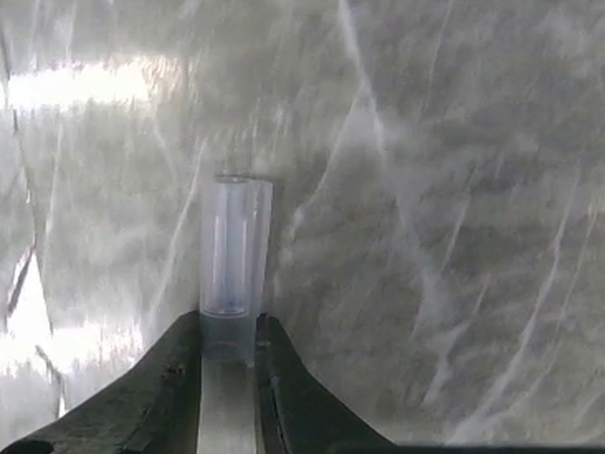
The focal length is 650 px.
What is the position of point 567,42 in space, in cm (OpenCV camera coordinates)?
(5.5, -3.9, 14.2)

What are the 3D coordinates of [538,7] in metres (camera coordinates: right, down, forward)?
(0.048, -0.045, 0.140)

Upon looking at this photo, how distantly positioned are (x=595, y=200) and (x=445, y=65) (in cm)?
4.6

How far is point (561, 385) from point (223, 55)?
11.1 centimetres

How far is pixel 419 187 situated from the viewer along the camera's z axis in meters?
0.146

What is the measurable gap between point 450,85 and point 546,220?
0.124 ft

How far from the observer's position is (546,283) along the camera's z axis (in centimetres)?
15.4

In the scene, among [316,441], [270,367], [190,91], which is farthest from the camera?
[190,91]

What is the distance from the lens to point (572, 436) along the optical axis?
0.163m

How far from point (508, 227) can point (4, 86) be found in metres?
0.115

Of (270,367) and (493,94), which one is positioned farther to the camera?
(493,94)

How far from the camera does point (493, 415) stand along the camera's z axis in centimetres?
16.1

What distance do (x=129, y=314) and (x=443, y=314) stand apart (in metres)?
0.073

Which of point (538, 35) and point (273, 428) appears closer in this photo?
point (273, 428)

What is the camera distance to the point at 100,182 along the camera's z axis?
0.141 metres

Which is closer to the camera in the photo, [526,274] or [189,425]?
[189,425]

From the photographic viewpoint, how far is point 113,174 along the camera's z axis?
0.141m

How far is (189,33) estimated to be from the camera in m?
0.136

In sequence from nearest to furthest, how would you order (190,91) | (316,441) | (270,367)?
(316,441) → (270,367) → (190,91)

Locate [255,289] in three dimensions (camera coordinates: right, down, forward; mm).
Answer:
(-11, 14, 149)

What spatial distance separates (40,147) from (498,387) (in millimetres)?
120

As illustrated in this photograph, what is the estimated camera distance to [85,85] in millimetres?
136

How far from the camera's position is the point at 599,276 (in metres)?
0.154
